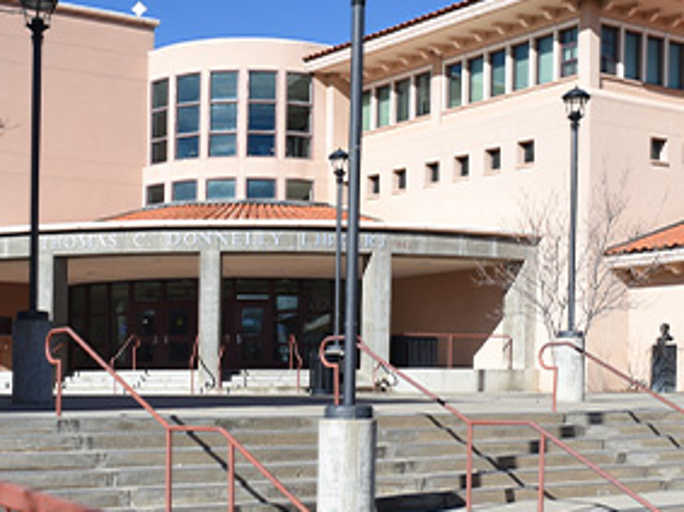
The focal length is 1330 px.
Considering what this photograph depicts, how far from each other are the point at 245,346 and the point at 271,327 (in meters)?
0.99

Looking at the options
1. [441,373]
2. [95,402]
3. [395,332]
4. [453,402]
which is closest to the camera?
[95,402]

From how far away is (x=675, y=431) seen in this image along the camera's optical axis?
62.0 feet

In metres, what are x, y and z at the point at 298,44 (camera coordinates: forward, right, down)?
(43.12, -1.41, -6.92)

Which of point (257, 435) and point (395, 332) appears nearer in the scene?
point (257, 435)

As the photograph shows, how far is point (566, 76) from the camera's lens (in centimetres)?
3438

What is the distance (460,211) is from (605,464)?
2093 centimetres

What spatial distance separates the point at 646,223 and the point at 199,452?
922 inches

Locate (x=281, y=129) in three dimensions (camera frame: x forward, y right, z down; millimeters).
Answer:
(42833, -1945, -4117)

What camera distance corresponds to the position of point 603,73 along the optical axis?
34.2 m

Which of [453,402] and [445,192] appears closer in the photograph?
[453,402]

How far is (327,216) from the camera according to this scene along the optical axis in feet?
127

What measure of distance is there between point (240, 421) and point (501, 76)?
77.4 feet

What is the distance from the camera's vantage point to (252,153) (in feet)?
141

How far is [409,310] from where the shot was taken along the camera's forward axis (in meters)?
41.4

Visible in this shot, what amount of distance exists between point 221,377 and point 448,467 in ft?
59.6

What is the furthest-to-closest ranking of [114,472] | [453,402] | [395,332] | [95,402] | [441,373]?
1. [395,332]
2. [441,373]
3. [453,402]
4. [95,402]
5. [114,472]

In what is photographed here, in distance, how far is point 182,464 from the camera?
44.3 feet

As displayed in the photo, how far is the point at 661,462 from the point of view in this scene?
17.4 meters

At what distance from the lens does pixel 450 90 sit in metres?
38.8

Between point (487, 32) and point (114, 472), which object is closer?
point (114, 472)

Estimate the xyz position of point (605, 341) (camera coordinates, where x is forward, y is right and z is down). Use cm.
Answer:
(3447, 687, 223)

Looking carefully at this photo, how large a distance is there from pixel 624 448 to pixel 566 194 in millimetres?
16297
